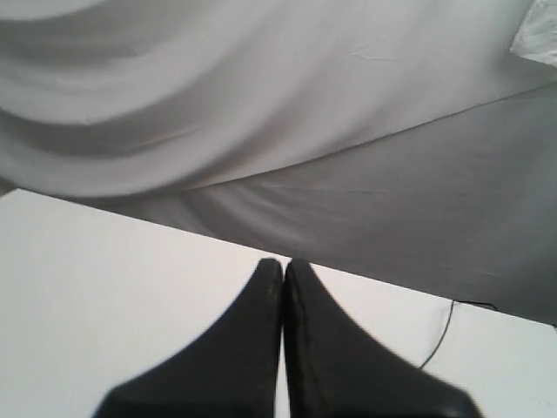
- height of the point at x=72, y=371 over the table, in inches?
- 0 inches
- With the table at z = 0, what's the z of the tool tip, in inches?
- 16 inches
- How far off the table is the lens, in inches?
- 19 inches
